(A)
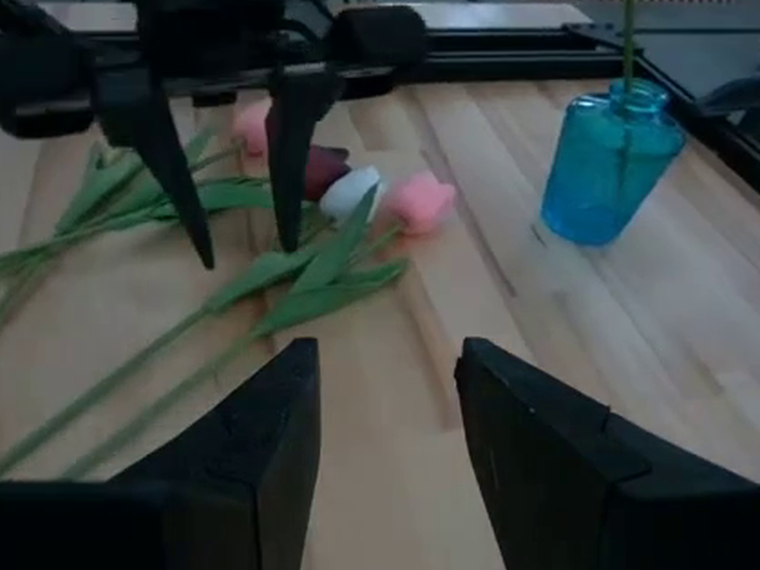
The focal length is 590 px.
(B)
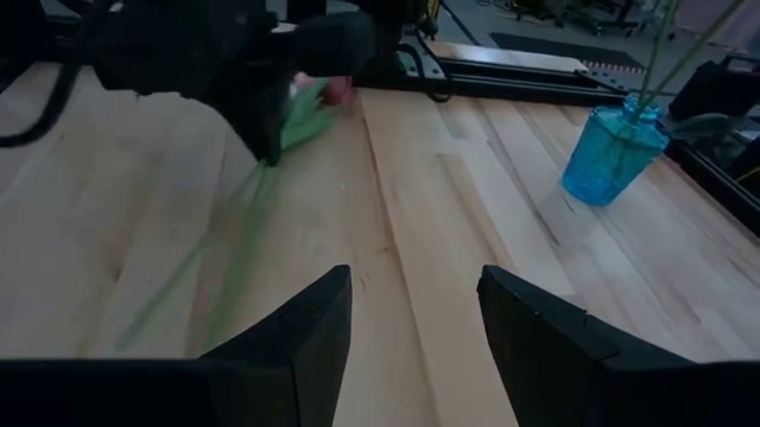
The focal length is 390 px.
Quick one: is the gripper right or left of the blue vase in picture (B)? left
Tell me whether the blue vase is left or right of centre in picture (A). right
